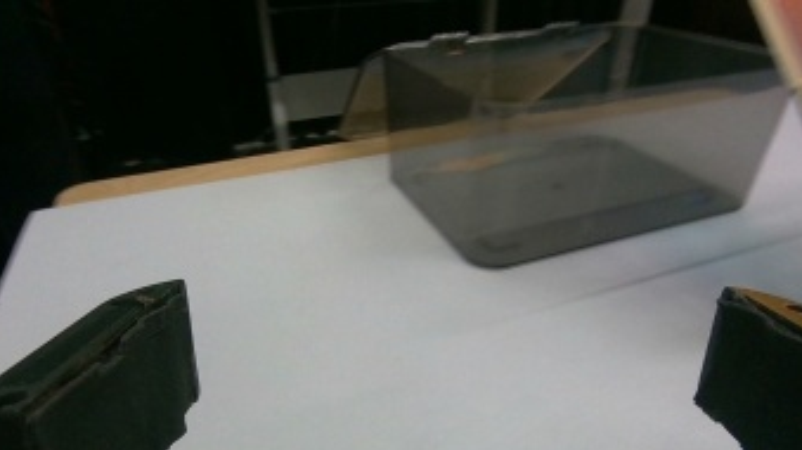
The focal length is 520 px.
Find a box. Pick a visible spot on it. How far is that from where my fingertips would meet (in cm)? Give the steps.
Where the fingertips would meet: pixel (443, 318), depth ≈ 11.4 cm
Box: pixel (583, 133), depth ≈ 27.5 cm
Ahead = object depth − fingertip depth = 27.5 − 11.4 = 16.1 cm
Right of the fingertips ≈ 8.9 cm
Down from the fingertips ≈ -8.9 cm
Distance = √(ahead² + right² + down²) = √(16.1² + 8.9² + (-8.9)²) = 20.4 cm
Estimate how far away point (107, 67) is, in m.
1.59
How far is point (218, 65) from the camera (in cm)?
159.0
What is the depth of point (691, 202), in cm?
33.9
